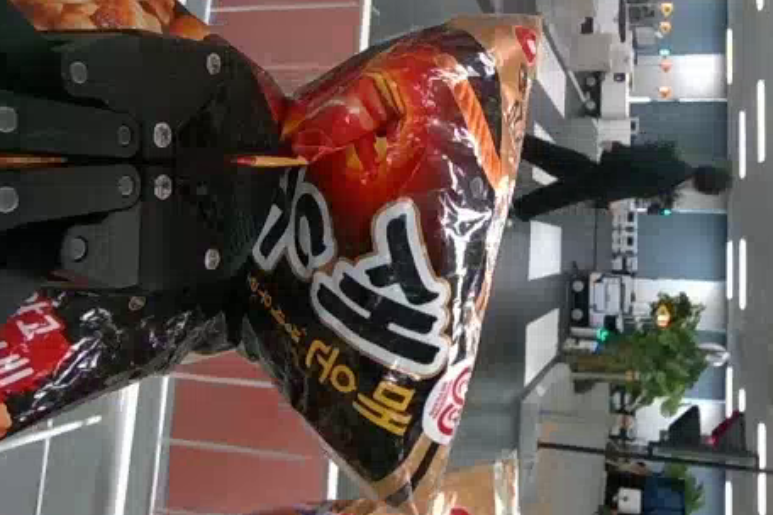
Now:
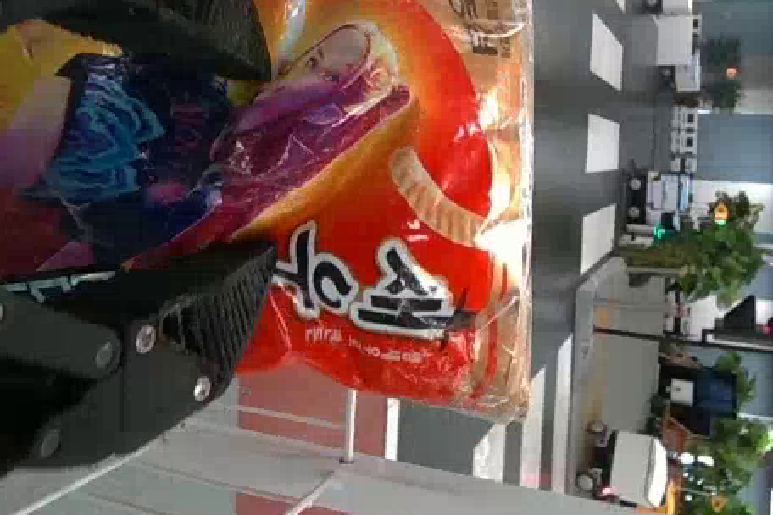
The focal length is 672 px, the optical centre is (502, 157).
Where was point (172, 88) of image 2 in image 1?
out of view
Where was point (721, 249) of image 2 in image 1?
[665, 353]
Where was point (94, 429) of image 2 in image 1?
on the gripper
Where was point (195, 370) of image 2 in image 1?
on the gripper
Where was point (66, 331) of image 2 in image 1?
on the gripper
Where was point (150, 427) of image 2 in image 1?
on the gripper
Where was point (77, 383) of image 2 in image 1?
on the gripper
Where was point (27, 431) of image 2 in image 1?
on the gripper
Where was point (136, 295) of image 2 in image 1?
on the gripper
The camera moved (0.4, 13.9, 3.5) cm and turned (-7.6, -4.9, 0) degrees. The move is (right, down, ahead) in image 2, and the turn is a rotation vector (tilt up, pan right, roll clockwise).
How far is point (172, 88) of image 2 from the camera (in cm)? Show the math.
In image 1: out of view, so can't triangulate
Depth by eye ≈ 16.4 cm
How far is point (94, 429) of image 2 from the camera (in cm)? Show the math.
In image 1: it moves with the camera, so can't triangulate
Depth by eye ≈ 11.2 cm
